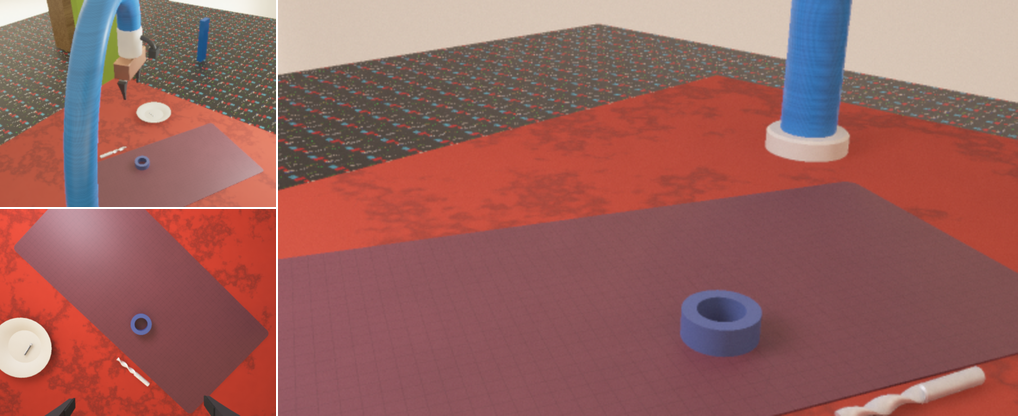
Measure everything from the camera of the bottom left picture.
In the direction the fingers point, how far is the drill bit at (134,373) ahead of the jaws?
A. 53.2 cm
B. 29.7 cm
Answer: B. 29.7 cm
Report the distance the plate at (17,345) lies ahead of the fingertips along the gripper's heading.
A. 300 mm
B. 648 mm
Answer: A. 300 mm
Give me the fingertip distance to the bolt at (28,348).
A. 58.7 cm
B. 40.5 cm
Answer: B. 40.5 cm
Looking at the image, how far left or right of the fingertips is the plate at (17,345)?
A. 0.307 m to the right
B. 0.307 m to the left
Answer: B. 0.307 m to the left
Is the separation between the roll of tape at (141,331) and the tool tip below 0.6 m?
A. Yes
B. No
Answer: A. Yes
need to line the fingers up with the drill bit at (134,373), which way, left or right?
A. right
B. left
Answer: B. left
